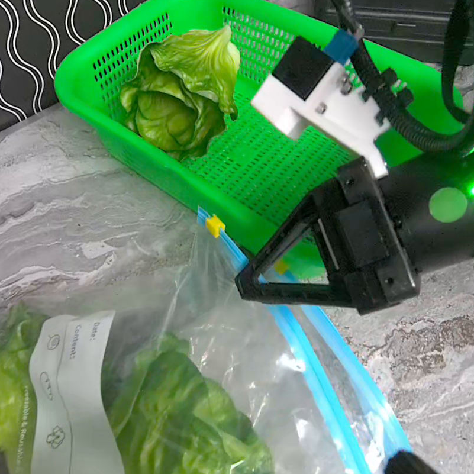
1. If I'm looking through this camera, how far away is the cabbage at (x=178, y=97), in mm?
409 mm
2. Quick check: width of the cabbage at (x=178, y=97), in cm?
12.3 cm
